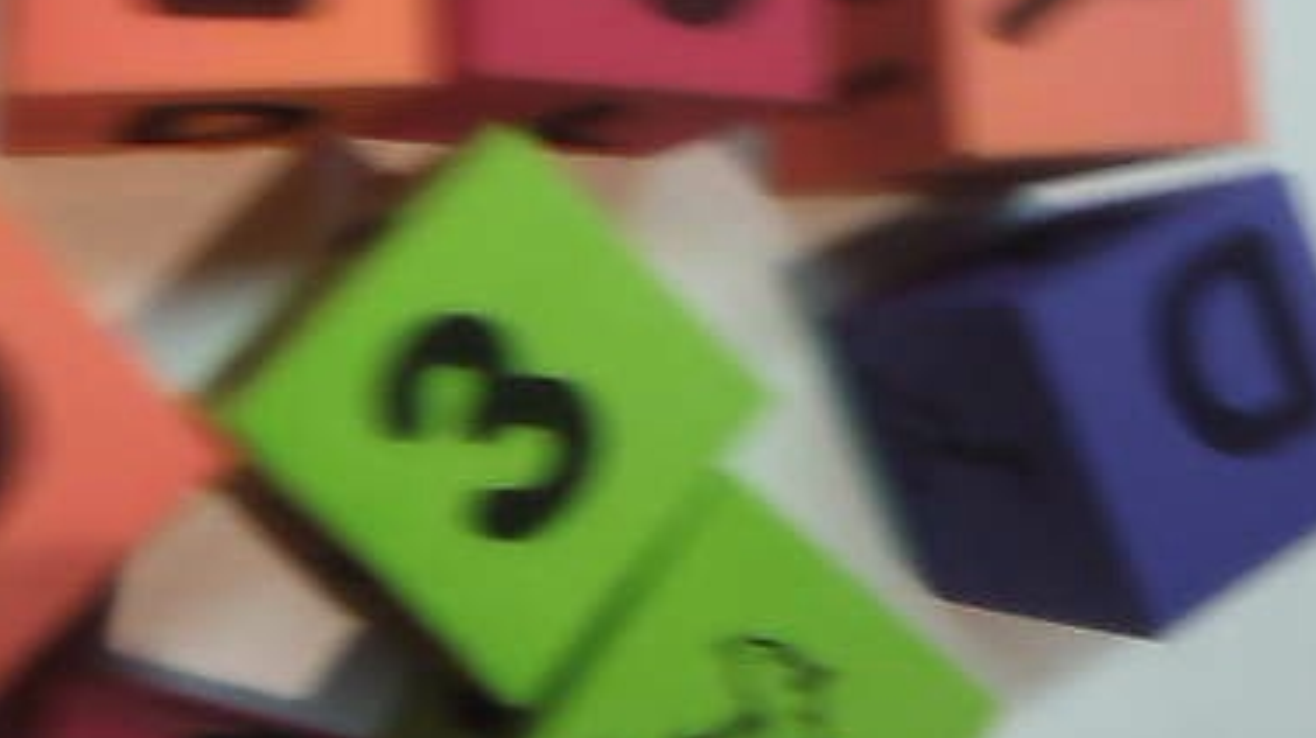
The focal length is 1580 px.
How far is the lime-green block at (x=498, y=403) to the purple block at (x=1114, y=403)?
[A] 8.8cm
[B] 15.4cm
Answer: A
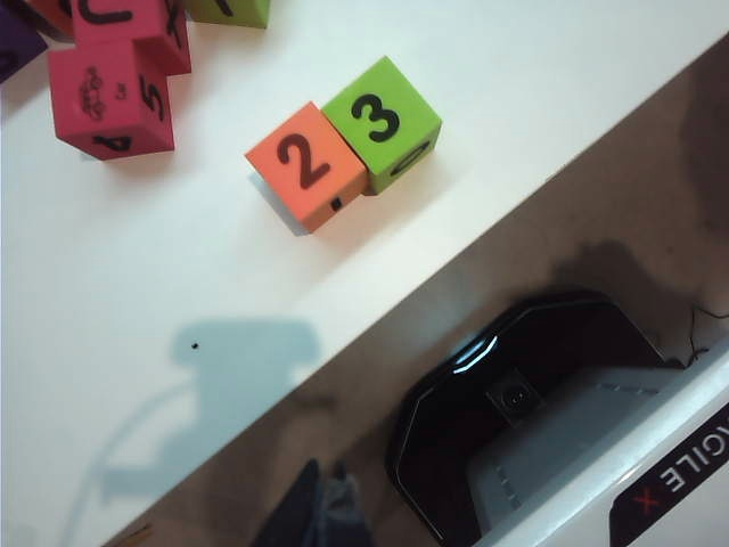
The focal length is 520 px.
How far is the orange block at (x=304, y=160) to the lime-green block at (x=388, y=124)?
[A] 8.5cm
[B] 22.4cm
[C] 5.2cm
[D] 13.7cm
Answer: C
